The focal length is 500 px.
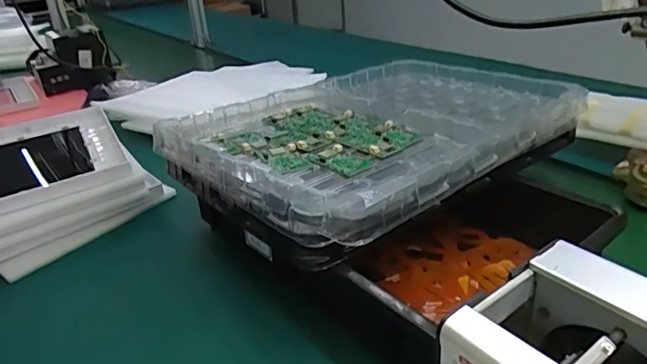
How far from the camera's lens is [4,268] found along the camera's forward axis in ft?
2.257

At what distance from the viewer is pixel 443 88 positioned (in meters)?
0.777

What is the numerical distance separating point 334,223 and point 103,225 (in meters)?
0.511

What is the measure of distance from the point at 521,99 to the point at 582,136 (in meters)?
0.117

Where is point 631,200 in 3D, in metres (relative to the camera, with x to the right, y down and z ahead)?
(0.408, 0.024, 0.655)

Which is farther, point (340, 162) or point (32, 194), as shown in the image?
point (32, 194)

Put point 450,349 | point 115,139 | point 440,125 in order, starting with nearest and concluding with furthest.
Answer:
point 450,349 < point 440,125 < point 115,139

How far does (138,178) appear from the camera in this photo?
75.8cm

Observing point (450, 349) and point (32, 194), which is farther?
point (32, 194)

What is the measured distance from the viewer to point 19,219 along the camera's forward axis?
0.684 metres

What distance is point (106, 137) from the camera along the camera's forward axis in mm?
1001

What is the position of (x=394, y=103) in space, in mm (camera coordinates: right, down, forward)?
(100, -110, 698)

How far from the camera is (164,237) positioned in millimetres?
701

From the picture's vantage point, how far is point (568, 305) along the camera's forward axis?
0.306m

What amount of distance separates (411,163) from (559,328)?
21.7 cm

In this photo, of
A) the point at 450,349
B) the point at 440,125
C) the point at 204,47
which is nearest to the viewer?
the point at 450,349

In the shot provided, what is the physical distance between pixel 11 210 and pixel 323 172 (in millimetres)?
474

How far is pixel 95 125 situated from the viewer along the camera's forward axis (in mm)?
1012

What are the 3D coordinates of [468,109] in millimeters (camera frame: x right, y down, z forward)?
(197, -99, 671)

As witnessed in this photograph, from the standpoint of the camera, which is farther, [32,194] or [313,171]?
[32,194]

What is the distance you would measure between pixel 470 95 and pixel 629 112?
23.2cm

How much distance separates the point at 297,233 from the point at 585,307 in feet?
0.739

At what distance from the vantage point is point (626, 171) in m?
0.705
